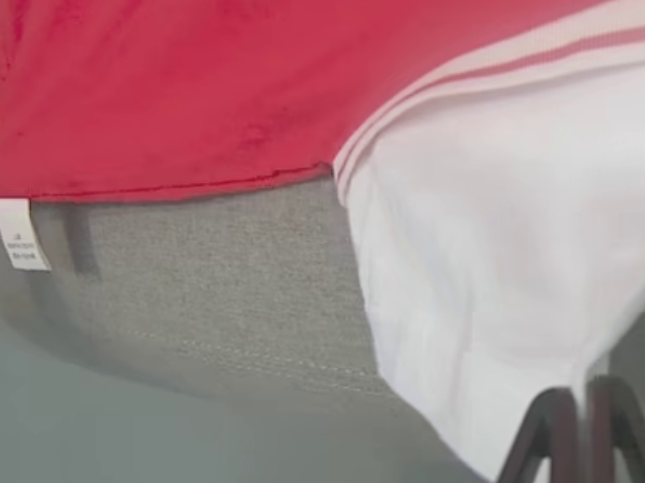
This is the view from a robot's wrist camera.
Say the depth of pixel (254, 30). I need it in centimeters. 26.4 centimetres
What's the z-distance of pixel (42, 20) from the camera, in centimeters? 38.7 centimetres
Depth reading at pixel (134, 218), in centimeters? 32.5 centimetres
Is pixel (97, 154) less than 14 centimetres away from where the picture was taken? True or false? False
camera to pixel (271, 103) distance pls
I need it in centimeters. 25.2 centimetres
